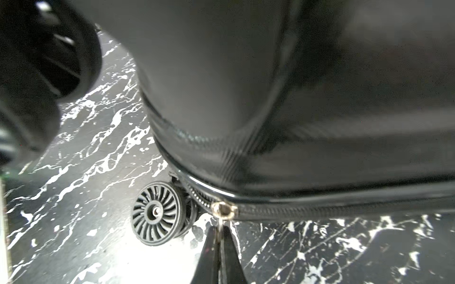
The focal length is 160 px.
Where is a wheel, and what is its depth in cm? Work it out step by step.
Position in the image: (158, 212)
Opposite edges: (131, 213), (185, 213)
Apparent size = 185 − 131 = 54 px
Real size ≈ 5.7 cm
Distance = focal length × real size / apparent size = 160 × 5.7 / 54 = 16.9 cm
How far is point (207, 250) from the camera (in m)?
0.071
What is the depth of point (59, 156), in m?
0.240
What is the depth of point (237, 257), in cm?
7.1
